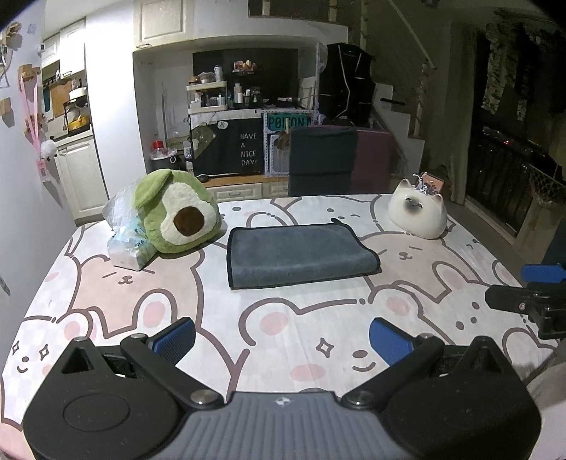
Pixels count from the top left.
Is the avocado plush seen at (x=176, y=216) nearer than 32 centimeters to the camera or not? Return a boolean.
False
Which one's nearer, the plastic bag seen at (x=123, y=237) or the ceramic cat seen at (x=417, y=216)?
plastic bag
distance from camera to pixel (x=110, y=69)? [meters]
1.310
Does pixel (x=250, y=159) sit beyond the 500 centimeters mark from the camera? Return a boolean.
False
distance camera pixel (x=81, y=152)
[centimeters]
167.0
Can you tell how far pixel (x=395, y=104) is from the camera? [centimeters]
190.5
